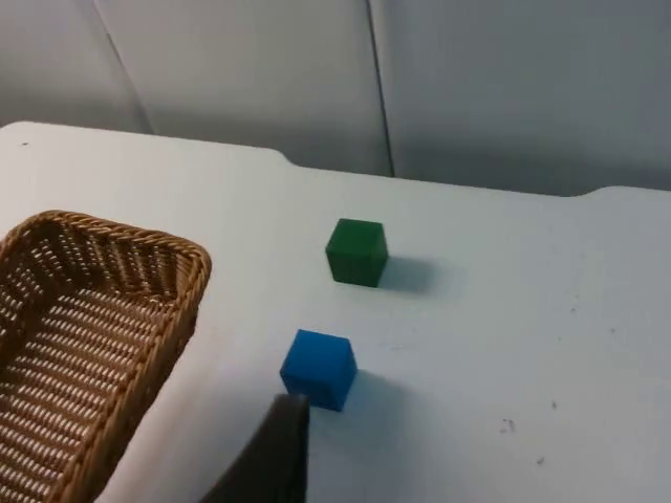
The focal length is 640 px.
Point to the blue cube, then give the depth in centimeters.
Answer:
(320, 367), 55.7 centimeters

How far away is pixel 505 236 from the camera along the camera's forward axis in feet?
2.29

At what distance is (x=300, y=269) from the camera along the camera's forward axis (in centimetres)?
71.3

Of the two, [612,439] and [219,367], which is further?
[219,367]

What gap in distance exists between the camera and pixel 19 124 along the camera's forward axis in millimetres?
1050

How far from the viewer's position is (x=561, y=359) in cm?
57.9

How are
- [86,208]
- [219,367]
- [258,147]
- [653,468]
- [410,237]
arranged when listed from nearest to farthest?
[653,468] → [219,367] → [410,237] → [86,208] → [258,147]

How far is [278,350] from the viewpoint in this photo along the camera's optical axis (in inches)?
25.18

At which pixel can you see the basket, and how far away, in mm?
(85, 335), 579 mm

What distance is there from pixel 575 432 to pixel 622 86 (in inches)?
14.78

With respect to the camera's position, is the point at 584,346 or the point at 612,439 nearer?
the point at 612,439

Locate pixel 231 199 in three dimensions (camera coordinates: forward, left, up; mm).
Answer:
(822, 133, 91)

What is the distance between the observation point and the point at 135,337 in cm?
56.8

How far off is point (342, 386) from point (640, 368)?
10.20 inches

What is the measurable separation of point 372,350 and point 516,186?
33.9 centimetres

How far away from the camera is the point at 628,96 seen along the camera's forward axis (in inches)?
26.99

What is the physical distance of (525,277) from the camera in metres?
0.65

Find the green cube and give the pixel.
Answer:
[356,253]

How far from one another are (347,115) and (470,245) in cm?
26.5

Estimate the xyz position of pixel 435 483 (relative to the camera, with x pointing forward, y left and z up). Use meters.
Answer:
(0.519, -0.082, -0.173)
